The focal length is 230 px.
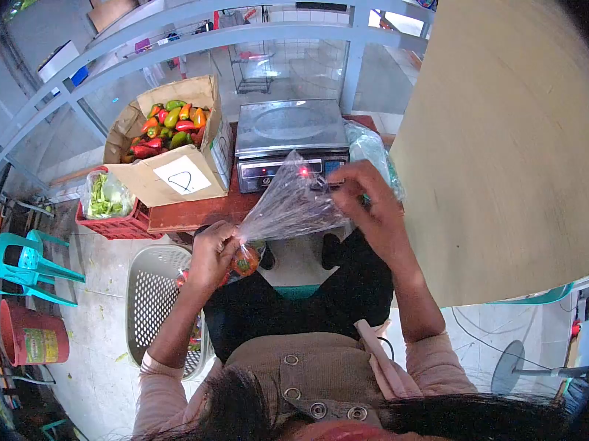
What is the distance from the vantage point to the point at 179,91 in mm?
609

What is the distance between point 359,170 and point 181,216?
2.023 feet

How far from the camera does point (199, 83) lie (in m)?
0.597

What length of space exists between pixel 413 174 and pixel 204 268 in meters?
0.595

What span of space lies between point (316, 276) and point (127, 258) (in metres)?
1.079

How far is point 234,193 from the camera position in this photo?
70.4cm

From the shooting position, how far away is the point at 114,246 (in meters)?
1.060

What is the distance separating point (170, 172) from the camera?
507 millimetres

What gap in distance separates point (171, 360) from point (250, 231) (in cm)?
27.0

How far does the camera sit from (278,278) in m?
1.024

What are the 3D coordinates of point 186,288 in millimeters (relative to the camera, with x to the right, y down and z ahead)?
(-167, 108, 313)

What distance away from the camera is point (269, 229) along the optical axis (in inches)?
15.75

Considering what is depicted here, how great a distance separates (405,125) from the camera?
1.916ft

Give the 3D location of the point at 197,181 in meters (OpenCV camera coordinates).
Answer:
(-0.268, -0.109, 0.580)

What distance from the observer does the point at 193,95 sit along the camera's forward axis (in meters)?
0.636

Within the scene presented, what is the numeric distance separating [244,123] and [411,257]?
0.629m

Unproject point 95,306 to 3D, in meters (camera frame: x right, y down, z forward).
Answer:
(-1.196, 0.541, 0.899)

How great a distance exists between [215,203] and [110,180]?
0.558 meters
